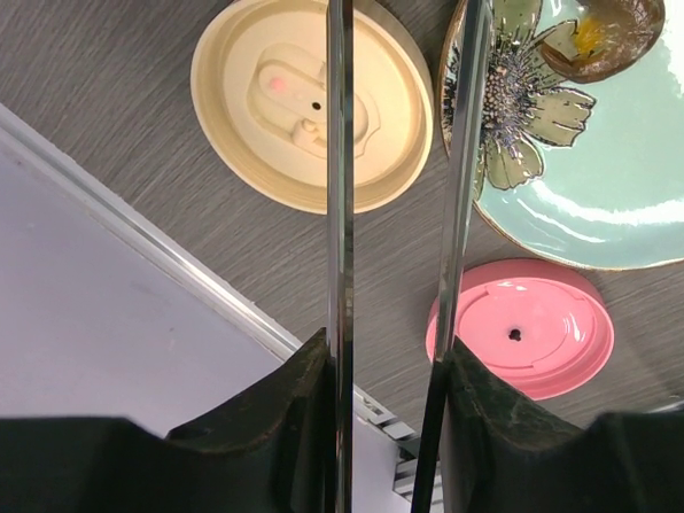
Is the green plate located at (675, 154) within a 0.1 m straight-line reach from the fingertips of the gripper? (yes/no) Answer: No.
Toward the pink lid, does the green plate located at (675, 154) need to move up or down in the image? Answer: Down.
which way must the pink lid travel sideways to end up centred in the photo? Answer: Left.
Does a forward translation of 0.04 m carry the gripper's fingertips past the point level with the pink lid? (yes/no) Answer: No.
